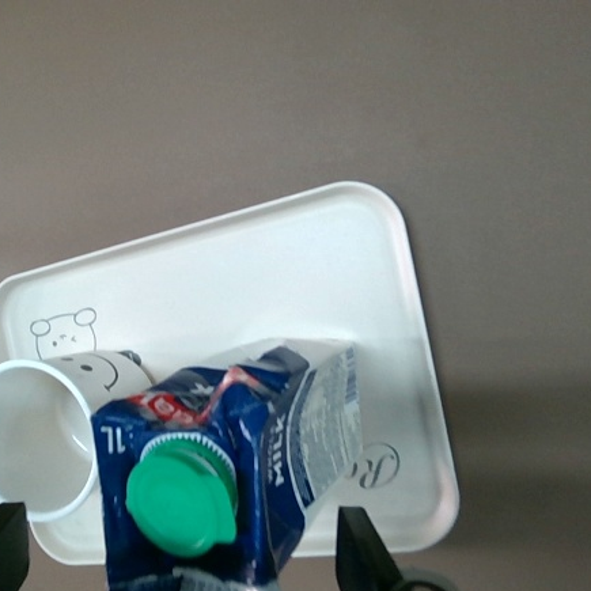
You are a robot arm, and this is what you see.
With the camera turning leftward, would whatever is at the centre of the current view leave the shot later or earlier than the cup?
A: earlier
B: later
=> A
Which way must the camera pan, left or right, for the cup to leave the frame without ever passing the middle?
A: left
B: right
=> B
